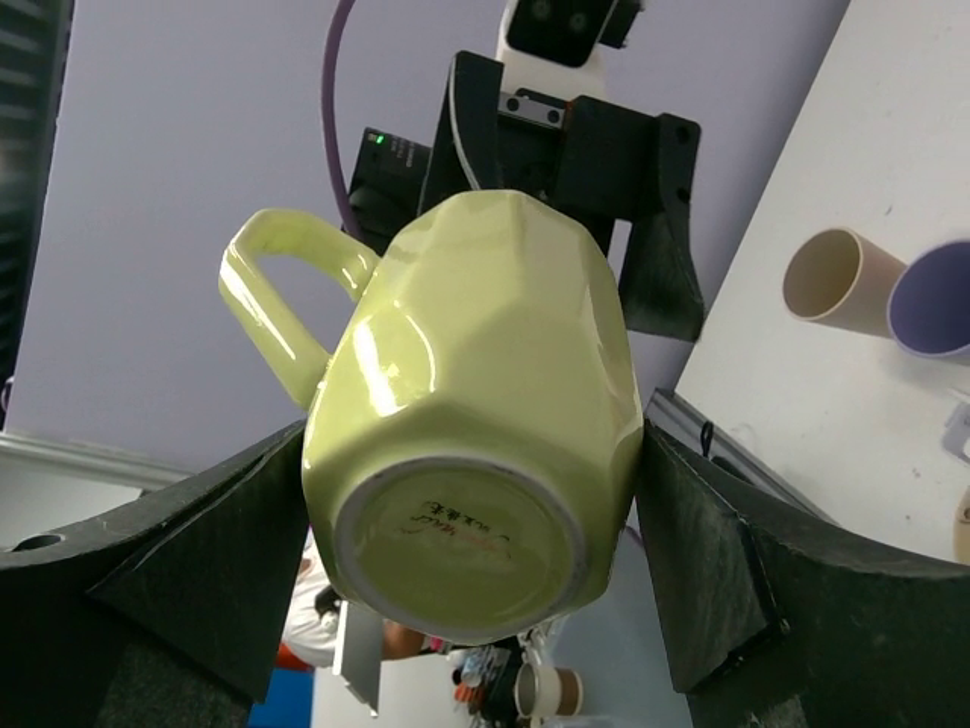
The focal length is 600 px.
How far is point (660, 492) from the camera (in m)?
0.12
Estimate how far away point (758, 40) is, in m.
0.81
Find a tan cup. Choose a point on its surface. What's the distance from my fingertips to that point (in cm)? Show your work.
Where the fingertips would meet: pixel (475, 435), depth ~ 14.9 cm
Tan cup: pixel (840, 276), depth ~ 56.8 cm
Ahead = object depth - fingertip depth = 56.8 - 14.9 = 41.9 cm
Right of the fingertips ~ 33.5 cm
Down from the fingertips ~ -9.9 cm
Total distance = sqrt(ahead**2 + right**2 + down**2) = sqrt(41.9**2 + 33.5**2 + (-9.9)**2) = 54.6 cm
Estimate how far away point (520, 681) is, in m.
0.95
